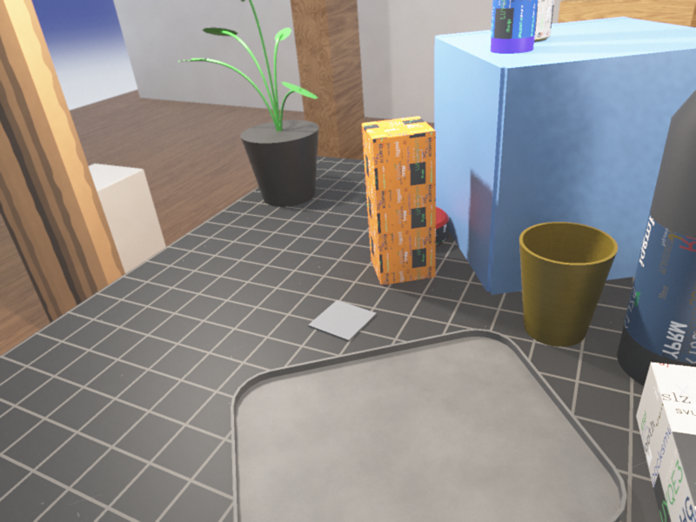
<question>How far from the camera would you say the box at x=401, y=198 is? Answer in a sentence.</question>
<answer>The box at x=401, y=198 is at a depth of 602 millimetres.</answer>
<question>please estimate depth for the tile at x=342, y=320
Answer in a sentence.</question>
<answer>The estimated depth of the tile at x=342, y=320 from the camera is 595 millimetres.</answer>
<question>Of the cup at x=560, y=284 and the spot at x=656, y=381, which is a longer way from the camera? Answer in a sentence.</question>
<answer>Comparing how far the cup at x=560, y=284 and the spot at x=656, y=381 are from the camera, the farther is the cup at x=560, y=284.</answer>
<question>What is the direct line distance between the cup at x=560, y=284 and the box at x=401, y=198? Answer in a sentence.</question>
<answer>The real-world distance between the cup at x=560, y=284 and the box at x=401, y=198 is approximately 203 millimetres.</answer>
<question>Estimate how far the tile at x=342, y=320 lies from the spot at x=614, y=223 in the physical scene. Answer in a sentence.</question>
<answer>A string stretched from the spot at x=614, y=223 to the tile at x=342, y=320 would measure 328 millimetres.</answer>
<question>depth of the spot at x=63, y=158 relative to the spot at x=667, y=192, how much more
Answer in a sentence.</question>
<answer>Relative to the spot at x=667, y=192, the spot at x=63, y=158 is further back by 808 millimetres.</answer>
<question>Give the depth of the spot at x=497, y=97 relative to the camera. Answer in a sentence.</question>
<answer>The camera sees the spot at x=497, y=97 at a depth of 517 millimetres.</answer>
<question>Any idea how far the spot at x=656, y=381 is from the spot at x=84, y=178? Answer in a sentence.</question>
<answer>Going straight from the spot at x=656, y=381 to the spot at x=84, y=178 covers 1271 millimetres.</answer>
